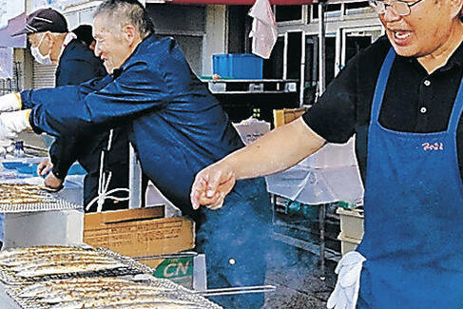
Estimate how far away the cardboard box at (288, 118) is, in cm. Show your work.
Edges: (272, 114), (306, 110)
Physical size ≈ 31.0 cm
Size in pixels = √((306 − 272)² + (114 − 110)²) = 34 px
Focal length ≈ 770 px
Depth = focal length × physical size ÷ size in pixels = 770 × 31.0 ÷ 34 = 702.1 cm
